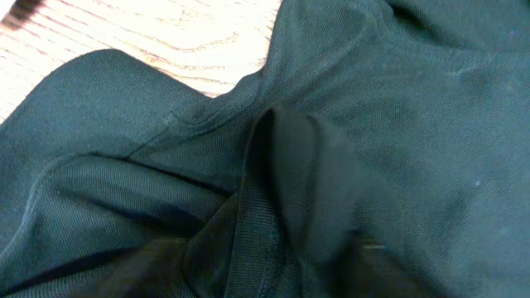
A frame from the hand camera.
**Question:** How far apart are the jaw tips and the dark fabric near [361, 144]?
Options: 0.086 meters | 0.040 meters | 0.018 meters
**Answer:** 0.086 meters

